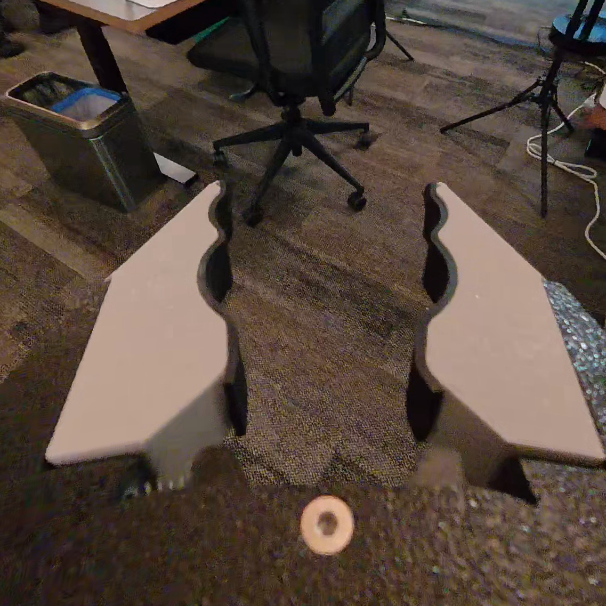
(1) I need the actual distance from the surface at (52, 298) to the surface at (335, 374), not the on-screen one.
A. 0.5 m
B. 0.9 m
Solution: B
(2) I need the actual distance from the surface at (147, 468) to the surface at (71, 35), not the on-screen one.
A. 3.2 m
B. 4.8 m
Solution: A
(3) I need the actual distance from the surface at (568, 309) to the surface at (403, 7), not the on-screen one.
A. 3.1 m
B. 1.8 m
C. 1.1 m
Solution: A
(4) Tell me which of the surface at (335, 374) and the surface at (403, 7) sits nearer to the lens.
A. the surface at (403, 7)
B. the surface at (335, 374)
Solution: B
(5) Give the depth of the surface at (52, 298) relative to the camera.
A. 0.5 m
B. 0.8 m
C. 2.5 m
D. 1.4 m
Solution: D
